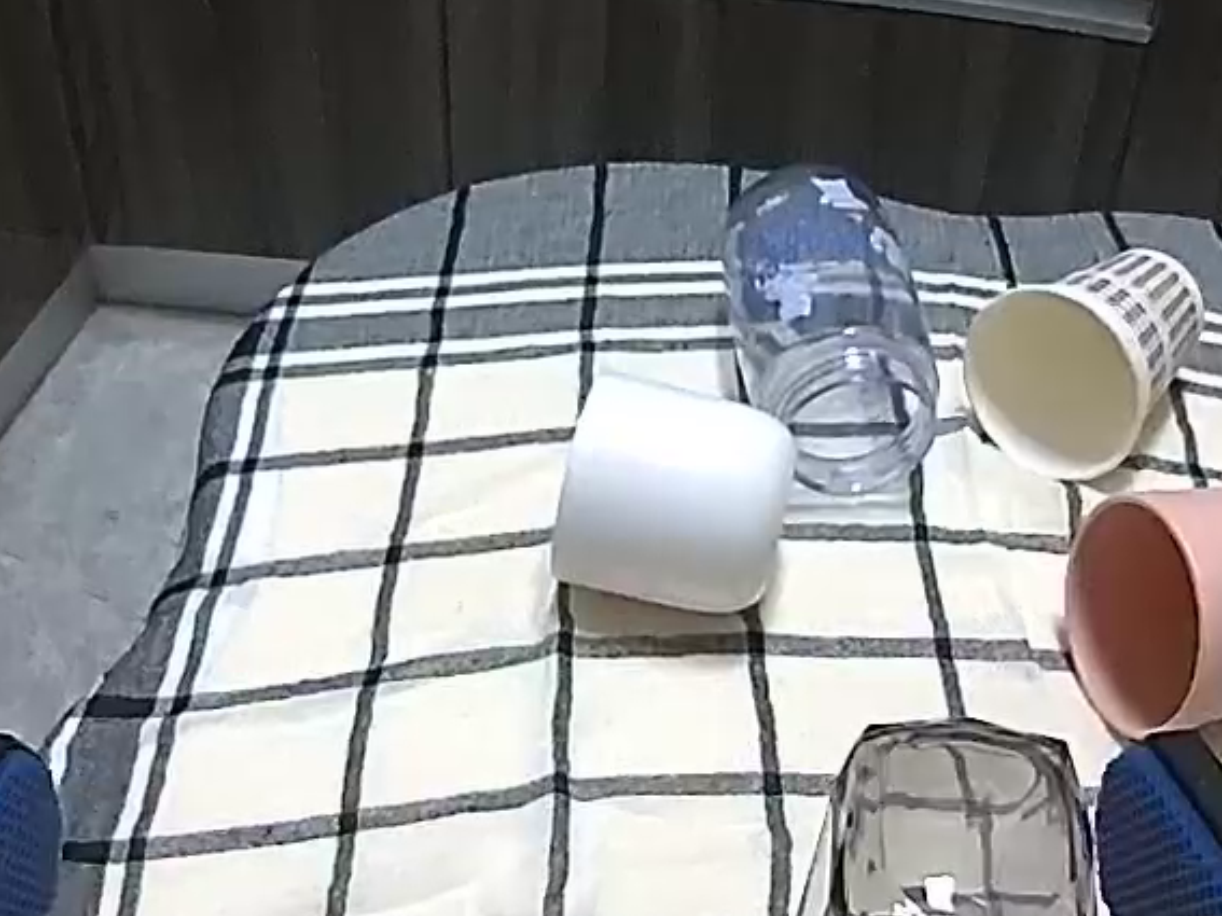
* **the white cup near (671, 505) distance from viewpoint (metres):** 0.378
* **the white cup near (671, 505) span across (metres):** 0.064
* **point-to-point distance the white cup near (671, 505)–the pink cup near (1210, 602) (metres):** 0.157
